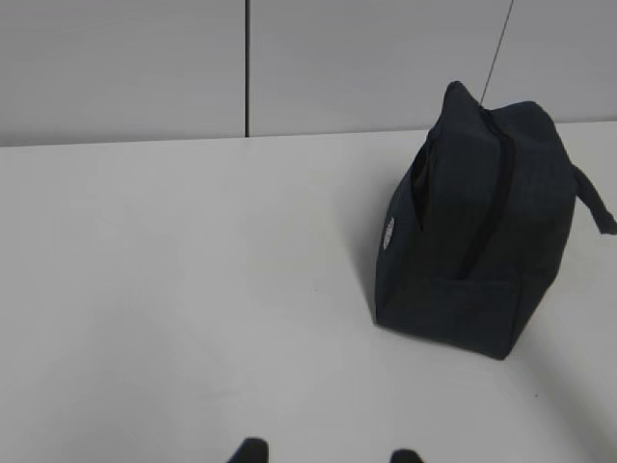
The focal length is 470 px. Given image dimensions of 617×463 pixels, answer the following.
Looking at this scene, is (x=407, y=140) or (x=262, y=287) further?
(x=407, y=140)

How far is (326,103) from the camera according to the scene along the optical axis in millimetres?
657

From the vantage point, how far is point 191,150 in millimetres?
603

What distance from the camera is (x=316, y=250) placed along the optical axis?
49.9cm

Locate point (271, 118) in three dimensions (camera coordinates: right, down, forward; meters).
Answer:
(-0.051, -0.135, 0.656)

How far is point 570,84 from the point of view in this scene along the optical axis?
72.0 cm

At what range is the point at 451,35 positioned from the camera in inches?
24.45

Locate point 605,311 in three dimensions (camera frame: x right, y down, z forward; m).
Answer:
(0.287, 0.092, 0.462)

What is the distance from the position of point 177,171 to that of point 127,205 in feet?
0.24

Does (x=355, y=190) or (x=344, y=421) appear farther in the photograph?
(x=355, y=190)

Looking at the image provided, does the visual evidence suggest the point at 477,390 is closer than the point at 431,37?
Yes

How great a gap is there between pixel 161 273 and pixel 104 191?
14.5 centimetres

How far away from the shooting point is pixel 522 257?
363mm

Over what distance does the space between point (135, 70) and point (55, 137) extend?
0.469 ft

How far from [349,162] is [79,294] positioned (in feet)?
1.11

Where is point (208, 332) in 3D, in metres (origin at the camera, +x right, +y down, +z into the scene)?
(-0.090, 0.105, 0.428)

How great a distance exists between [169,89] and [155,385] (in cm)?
37.2

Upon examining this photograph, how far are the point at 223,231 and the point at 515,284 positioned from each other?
0.952 feet

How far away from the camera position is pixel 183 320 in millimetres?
435

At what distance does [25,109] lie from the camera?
589mm

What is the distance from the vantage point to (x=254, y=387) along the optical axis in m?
0.40
